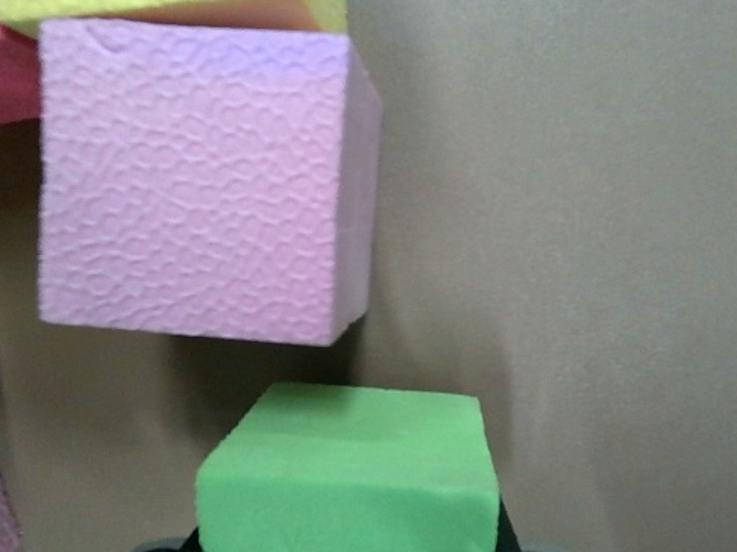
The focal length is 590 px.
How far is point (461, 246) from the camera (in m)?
0.171
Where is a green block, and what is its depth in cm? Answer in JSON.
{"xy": [348, 519], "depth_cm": 11.3}
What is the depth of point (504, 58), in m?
0.163
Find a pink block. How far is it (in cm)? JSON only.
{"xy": [200, 181], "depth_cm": 11.5}
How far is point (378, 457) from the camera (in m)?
0.123
